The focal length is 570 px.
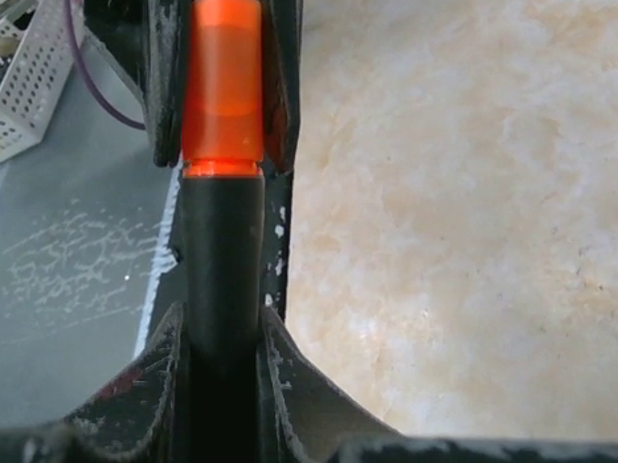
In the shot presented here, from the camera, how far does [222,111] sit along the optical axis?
103 mm

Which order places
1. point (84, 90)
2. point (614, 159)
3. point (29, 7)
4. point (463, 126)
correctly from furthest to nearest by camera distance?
point (29, 7) → point (84, 90) → point (463, 126) → point (614, 159)

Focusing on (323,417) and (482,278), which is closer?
(323,417)

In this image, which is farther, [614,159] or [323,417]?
[614,159]

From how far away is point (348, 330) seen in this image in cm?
34.9

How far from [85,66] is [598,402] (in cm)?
74.0

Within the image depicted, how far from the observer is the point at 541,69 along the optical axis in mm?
381

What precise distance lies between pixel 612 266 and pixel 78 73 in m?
0.742

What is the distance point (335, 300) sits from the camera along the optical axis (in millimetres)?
366

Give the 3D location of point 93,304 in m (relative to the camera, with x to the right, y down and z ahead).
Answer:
(-0.189, 0.064, 0.484)

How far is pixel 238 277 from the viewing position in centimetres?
10.7

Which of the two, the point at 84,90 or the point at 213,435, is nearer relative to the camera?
the point at 213,435

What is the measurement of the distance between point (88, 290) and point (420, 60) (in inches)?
13.46

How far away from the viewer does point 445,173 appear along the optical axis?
376 millimetres

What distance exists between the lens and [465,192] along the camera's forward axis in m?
0.360

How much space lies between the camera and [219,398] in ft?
0.352

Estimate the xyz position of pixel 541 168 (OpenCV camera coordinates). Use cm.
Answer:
(13.1, -3.6, 34.2)

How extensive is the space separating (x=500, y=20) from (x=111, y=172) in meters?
0.395

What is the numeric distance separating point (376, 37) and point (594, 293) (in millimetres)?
290

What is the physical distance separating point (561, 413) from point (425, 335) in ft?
0.255

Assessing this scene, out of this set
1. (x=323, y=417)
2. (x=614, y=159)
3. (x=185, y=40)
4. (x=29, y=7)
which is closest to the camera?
(x=323, y=417)

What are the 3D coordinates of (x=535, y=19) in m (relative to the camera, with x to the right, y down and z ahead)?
(0.152, -0.144, 0.407)

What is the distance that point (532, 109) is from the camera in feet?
1.209
